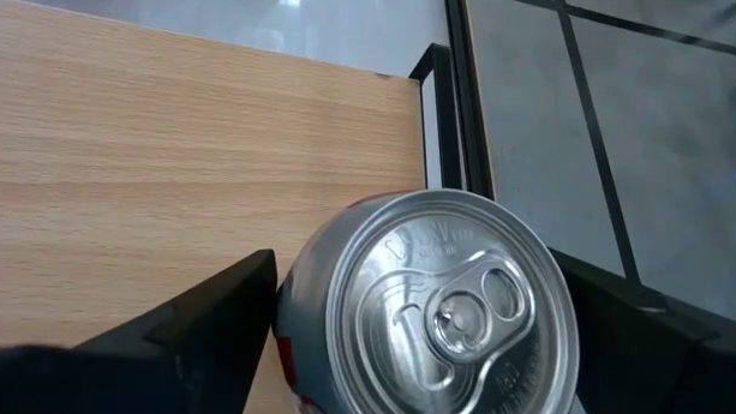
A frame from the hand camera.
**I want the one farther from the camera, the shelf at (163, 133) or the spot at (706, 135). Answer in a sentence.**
It would be the spot at (706, 135).

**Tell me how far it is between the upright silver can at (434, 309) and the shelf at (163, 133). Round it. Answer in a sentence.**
It's about 17 centimetres.

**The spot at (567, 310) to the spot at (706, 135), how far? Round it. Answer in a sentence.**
I'd say 268 centimetres.

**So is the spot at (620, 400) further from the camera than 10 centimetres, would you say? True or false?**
False.

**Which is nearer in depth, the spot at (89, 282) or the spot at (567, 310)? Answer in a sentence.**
Pretty sure it's the spot at (567, 310).

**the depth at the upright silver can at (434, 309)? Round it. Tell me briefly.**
Close to 8 centimetres.

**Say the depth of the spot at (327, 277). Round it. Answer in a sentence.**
The camera is 8 centimetres from the spot at (327, 277).

